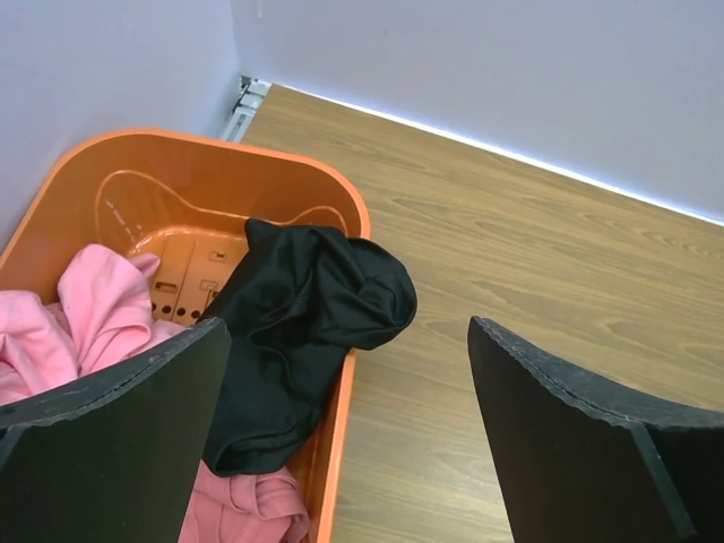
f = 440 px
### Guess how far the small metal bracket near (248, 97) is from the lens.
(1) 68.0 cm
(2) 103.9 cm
1

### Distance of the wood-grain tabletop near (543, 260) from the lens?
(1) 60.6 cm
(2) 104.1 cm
1

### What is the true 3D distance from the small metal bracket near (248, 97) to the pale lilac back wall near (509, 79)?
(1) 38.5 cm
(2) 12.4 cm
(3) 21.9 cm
1

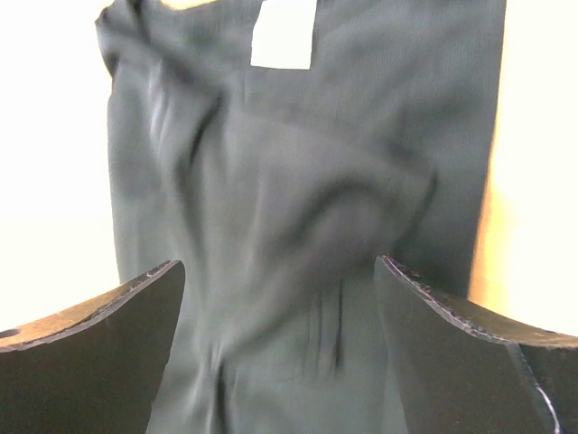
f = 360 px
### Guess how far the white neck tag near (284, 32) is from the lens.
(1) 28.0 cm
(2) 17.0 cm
2

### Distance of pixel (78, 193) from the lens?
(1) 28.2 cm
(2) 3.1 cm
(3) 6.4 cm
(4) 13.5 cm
1

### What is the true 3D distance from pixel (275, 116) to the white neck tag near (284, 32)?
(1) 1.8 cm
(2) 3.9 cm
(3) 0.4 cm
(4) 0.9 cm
2

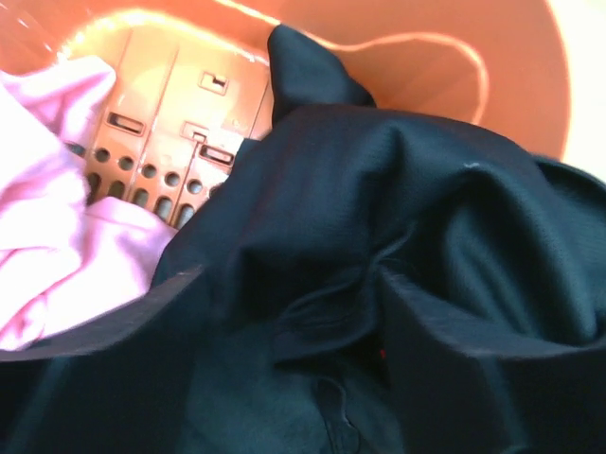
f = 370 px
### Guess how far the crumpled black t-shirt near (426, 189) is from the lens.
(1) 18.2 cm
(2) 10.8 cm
2

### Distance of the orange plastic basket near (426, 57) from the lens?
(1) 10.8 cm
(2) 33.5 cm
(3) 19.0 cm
3

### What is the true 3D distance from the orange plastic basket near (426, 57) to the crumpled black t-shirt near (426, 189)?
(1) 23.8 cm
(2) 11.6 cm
2

